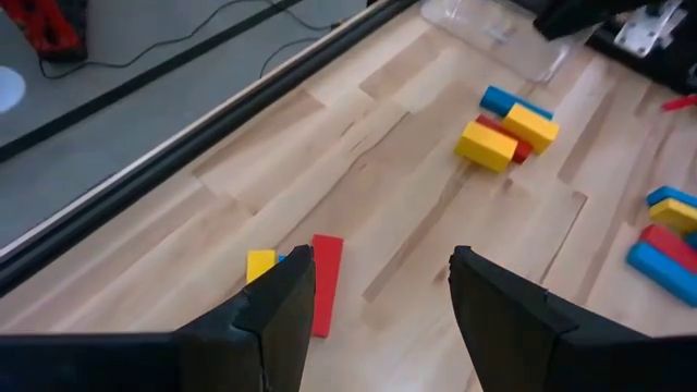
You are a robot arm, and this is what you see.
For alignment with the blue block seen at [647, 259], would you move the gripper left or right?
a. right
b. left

a

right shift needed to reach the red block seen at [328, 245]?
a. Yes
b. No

b

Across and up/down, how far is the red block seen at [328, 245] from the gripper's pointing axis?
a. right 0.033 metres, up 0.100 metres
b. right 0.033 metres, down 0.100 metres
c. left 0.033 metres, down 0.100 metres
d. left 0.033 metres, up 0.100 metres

c

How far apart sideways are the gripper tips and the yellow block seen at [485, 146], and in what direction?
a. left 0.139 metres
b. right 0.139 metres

b

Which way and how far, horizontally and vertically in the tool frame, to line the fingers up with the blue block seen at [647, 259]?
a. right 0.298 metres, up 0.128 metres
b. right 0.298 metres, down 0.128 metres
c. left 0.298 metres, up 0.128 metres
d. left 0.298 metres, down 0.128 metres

b

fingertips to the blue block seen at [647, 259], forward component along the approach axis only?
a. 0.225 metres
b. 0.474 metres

a

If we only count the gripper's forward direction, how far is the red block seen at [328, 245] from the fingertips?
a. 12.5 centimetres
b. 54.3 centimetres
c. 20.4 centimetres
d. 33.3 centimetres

c

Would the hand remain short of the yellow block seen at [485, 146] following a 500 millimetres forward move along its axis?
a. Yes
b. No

b

